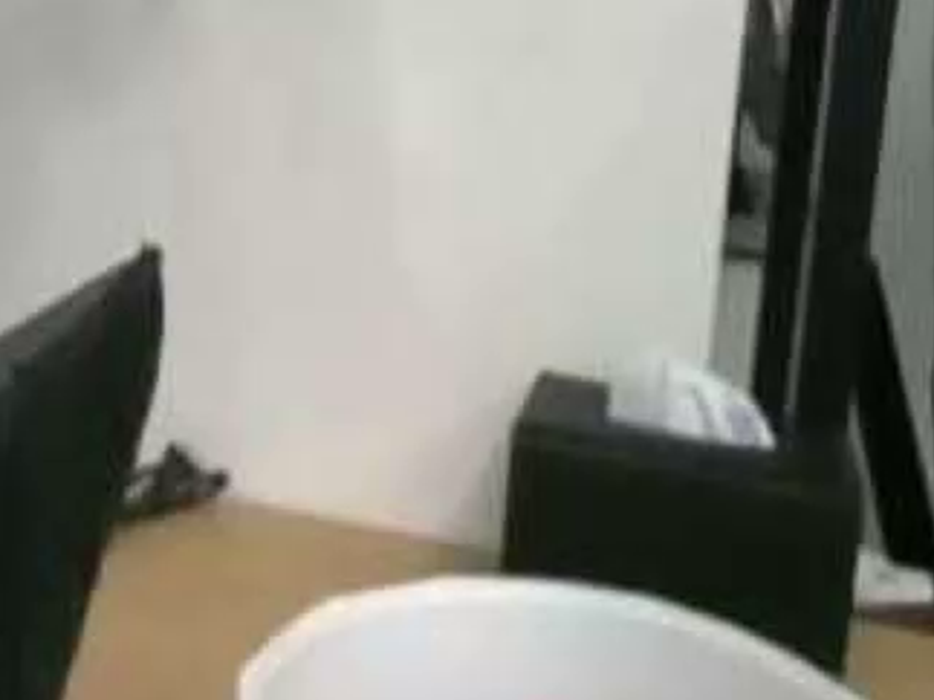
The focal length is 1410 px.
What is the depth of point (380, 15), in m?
0.896
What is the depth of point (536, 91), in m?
0.891
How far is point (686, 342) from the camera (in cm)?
89.9
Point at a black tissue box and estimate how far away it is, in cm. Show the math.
Position in the image: (678, 507)
Opposite edges: (508, 475), (854, 566)
Size in pixels = sqrt((854 - 508)^2 + (566 - 475)^2) = 358 px
Actual size ≈ 19.6 cm
Distance = focal length * actual size / size in pixels = 1410 * 19.6 / 358 = 77.2 cm
